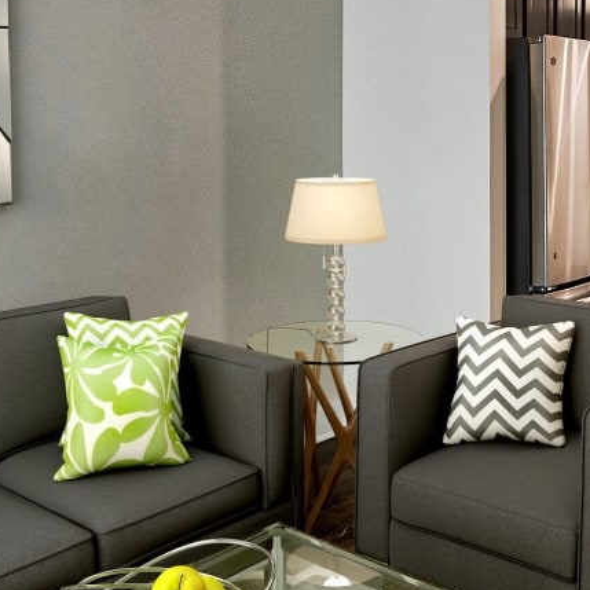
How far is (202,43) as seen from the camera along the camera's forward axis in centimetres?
365

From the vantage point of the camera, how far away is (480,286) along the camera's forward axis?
391 cm

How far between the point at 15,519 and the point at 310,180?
4.73 feet

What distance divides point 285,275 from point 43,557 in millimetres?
2052

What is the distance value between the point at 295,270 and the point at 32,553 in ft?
6.93

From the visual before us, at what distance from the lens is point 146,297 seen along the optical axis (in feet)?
11.9

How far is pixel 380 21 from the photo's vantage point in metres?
4.09

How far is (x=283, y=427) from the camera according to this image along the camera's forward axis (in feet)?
9.24

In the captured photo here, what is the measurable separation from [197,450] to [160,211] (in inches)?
41.9

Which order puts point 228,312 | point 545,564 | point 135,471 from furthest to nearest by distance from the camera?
1. point 228,312
2. point 135,471
3. point 545,564

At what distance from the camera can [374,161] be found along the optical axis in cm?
421

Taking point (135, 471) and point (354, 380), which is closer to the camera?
point (135, 471)

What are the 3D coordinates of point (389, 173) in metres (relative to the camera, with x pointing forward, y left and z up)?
(4.16, -0.43, 0.55)

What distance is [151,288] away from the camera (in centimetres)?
363

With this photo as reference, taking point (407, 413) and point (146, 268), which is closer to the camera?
point (407, 413)

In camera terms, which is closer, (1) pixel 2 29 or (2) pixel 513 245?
(1) pixel 2 29

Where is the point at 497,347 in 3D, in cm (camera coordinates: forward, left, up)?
(275, -60, -15)

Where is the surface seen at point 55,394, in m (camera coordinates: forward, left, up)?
(2.97, 0.73, -0.29)

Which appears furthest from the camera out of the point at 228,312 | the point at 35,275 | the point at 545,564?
the point at 228,312

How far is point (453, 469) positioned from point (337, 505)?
100cm

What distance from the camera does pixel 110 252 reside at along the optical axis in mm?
3475

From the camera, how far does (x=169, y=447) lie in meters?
2.73

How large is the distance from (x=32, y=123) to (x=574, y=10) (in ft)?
10.1
